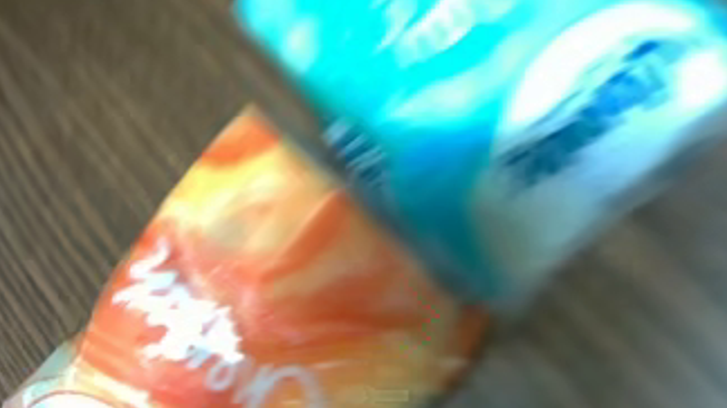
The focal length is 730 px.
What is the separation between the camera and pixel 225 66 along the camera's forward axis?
0.159m

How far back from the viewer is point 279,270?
11.4cm

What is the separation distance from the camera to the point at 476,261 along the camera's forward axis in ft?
0.357

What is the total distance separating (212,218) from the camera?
11.9 centimetres

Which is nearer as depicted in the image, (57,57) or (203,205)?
(203,205)

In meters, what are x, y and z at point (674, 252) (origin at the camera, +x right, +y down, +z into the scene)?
(0.052, 0.008, 0.124)

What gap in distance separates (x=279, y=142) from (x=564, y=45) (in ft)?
0.154

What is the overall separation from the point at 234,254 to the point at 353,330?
0.91 inches

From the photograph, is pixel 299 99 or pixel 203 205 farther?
pixel 299 99

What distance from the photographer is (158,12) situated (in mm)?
167

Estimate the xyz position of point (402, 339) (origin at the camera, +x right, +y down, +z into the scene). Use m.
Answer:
(0.006, 0.021, 0.109)

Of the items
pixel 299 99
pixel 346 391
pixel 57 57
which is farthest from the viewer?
pixel 57 57

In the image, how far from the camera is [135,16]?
0.169 meters

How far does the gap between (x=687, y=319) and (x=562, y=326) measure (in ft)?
0.066

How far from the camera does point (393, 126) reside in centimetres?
11.5

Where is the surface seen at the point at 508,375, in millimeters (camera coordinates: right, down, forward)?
(25, 30, 128)

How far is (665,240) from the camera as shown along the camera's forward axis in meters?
0.125

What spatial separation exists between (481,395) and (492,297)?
0.027 meters

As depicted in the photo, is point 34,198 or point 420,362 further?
point 34,198

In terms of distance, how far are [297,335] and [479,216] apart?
1.30 inches

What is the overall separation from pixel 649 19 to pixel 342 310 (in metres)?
0.061

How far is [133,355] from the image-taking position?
116 millimetres

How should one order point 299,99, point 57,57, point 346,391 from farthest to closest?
point 57,57 → point 299,99 → point 346,391
